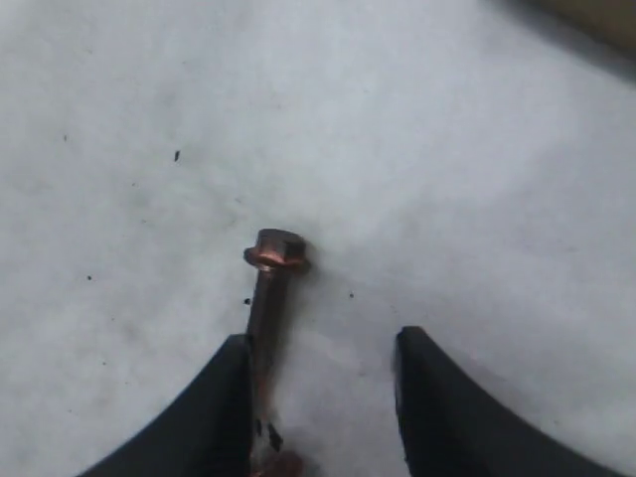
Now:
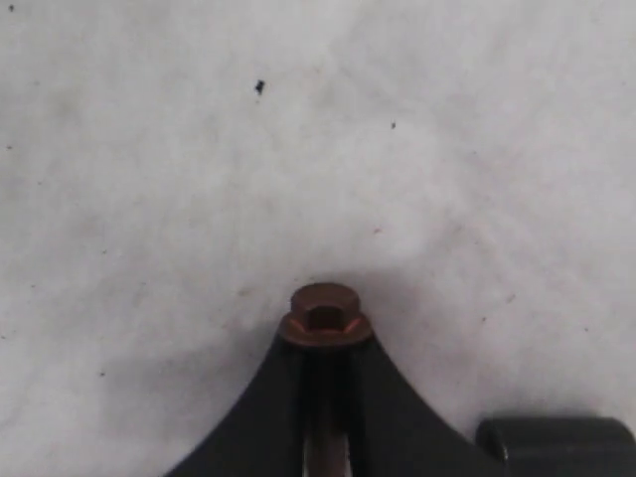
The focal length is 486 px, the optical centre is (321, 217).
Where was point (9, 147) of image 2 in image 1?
[103, 365]
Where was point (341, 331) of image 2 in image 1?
moved
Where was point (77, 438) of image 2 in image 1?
out of view
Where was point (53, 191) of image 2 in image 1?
[130, 385]
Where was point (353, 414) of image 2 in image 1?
on the gripper
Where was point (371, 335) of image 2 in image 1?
on the gripper
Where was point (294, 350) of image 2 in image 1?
on the gripper
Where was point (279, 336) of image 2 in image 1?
on the gripper
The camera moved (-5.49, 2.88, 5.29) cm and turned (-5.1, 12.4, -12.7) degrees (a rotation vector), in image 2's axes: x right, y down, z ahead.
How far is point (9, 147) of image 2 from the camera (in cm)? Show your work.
Match in image 1: (103, 365)
Lens distortion: small
Without the rotation = (103, 365) rotated by (5.1, -12.4, 12.7) degrees = (-60, 267)
Disparity in y = 267 − 147 = 120 px
Pixels from centre = 267 − 217 = 50 px
Depth = (focal length × move down − pixels from centre × move ahead) ÷ disparity = (486 × 2.88 − 50 × 5.29) ÷ 120 = (1399.68 − 264.5) ÷ 120 = 1135.18 ÷ 120 = 9.5 cm
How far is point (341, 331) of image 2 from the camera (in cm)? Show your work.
Match in image 1: it moved, so can't triangulate
Estimated depth ≈ 10.2 cm
